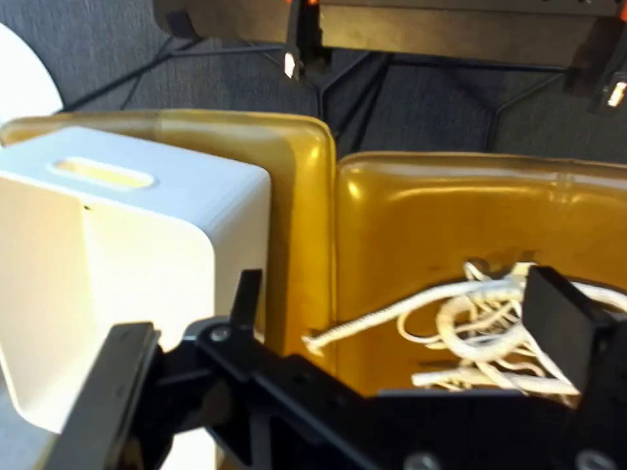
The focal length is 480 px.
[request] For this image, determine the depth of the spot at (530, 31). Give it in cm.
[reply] That's 40.6 cm.
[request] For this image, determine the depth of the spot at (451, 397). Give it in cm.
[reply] That's 9.4 cm.
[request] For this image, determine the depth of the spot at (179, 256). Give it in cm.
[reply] That's 62.3 cm.
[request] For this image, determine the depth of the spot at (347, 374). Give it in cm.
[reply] That's 64.8 cm.
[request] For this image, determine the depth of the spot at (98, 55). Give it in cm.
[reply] That's 140.8 cm.
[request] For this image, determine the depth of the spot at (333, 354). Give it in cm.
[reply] That's 63.5 cm.
